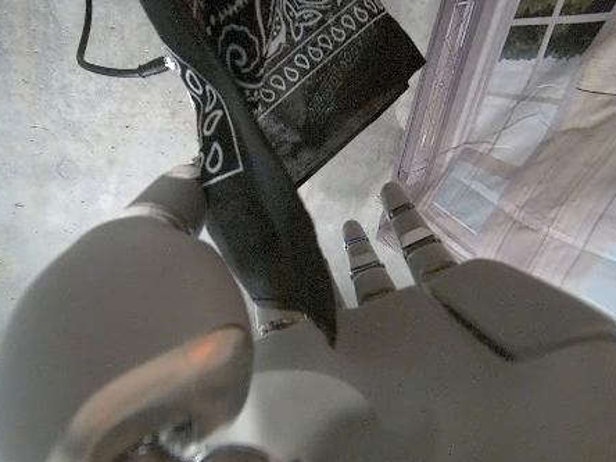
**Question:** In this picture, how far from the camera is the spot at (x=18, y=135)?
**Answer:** 646 mm

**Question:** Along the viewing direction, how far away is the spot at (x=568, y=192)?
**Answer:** 523 mm

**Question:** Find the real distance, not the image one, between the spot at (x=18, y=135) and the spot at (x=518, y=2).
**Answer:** 1084 mm

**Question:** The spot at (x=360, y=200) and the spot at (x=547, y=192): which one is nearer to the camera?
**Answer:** the spot at (x=547, y=192)

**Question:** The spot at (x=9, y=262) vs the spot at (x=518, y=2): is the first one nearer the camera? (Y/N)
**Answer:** N

